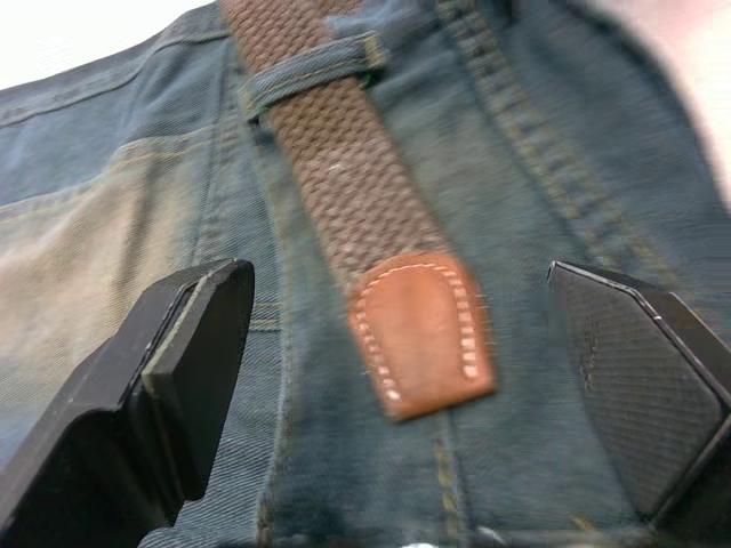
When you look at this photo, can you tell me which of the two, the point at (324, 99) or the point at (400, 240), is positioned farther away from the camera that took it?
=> The point at (324, 99) is further away.
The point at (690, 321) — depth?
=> 0.068 metres from the camera.
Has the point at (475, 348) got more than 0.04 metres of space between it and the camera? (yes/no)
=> Yes
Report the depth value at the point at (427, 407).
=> Roughly 0.102 metres.
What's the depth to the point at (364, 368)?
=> 0.113 metres.
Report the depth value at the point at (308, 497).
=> The point at (308, 497) sits about 0.097 metres away.
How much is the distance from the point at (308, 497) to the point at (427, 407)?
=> I'd say 0.032 metres.
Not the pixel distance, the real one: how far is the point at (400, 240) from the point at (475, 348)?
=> Roughly 0.037 metres.
